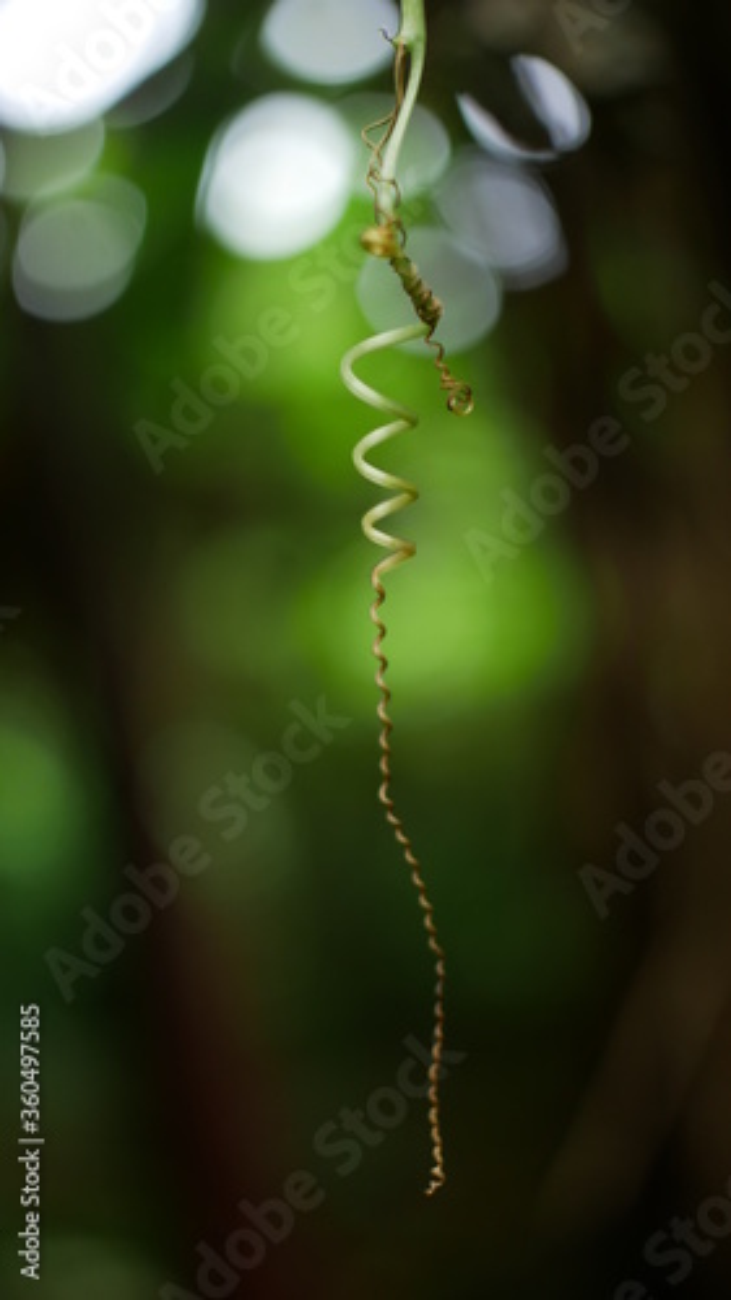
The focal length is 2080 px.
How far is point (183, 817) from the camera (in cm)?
41.9
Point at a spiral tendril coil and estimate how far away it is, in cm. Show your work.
Location: (388, 508)
Endpoints: (396, 40), (427, 1194)
Size in the image = sqrt((427 - 396)**2 + (1194 - 40)**2) = 1154 px
Actual size ~ 15.0 cm
Depth = focal length * actual size / size in the image = 2080 * 15.0 / 1154 = 27.0 cm
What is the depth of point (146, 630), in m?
0.422
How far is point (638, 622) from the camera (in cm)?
38.2
